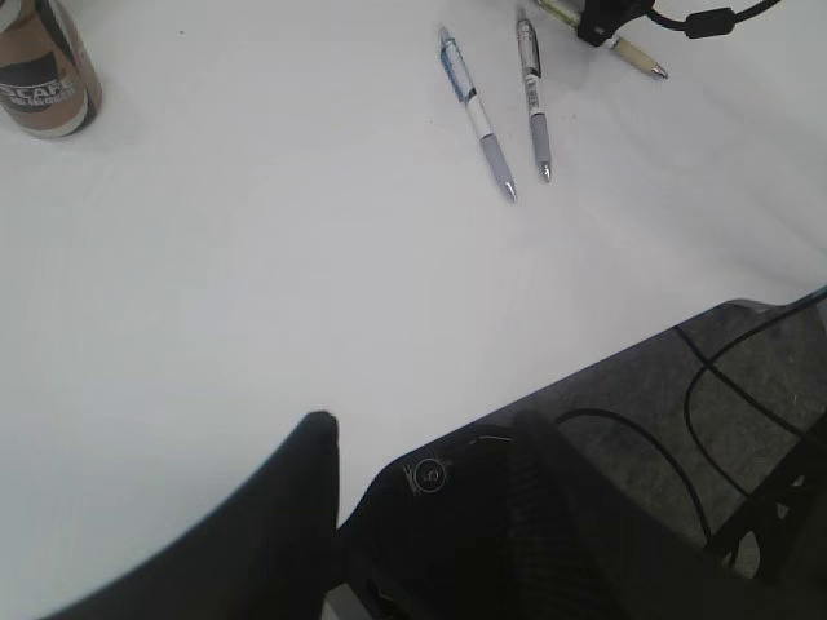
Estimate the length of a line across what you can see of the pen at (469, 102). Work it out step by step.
Real size ≈ 14.6 cm
Edges: (439, 30), (511, 200)
Size in the image = √((511 − 439)² + (200 − 30)²) = 185 px
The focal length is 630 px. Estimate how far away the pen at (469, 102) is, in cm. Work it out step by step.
Depth = focal length × real size / size in the image = 630 × 14.6 / 185 = 49.7 cm
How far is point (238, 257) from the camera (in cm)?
41.8
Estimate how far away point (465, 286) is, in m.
0.452
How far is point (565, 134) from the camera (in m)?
0.502
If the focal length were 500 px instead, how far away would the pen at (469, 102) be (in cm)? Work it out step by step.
Depth = focal length × real size / size in the image = 500 × 14.6 / 185 = 39.5 cm
